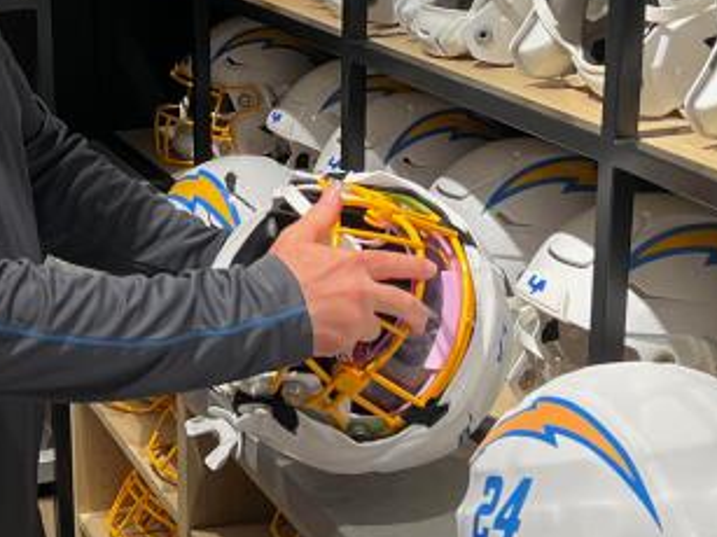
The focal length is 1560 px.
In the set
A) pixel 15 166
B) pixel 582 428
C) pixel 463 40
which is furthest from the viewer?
pixel 463 40

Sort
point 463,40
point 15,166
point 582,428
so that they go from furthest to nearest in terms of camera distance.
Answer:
point 463,40
point 15,166
point 582,428

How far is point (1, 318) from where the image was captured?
4.36 feet

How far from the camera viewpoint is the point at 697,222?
5.88 feet

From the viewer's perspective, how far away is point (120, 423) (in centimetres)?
262

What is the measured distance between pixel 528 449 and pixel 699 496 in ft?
0.47

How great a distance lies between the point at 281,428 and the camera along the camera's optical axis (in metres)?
1.69

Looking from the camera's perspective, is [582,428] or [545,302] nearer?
[582,428]

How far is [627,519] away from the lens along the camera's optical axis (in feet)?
4.14

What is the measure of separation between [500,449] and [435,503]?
1.38ft

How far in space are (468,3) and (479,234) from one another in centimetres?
30

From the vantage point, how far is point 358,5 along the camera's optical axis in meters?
2.10

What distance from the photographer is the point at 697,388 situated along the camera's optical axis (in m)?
1.35

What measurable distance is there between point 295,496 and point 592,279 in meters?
0.41

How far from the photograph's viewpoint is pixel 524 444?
1.34m

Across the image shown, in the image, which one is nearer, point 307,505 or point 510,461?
point 510,461

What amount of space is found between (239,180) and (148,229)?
1.03 feet

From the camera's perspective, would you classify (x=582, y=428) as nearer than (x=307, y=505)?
Yes

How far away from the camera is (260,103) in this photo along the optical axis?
2.66 meters

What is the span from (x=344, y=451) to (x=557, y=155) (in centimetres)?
60

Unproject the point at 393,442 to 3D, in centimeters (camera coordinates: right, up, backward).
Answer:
(3, -18, -165)

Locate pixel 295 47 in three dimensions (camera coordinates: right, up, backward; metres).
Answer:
(-0.11, 0.38, -2.70)

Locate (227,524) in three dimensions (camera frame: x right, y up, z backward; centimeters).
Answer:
(-18, -35, -219)
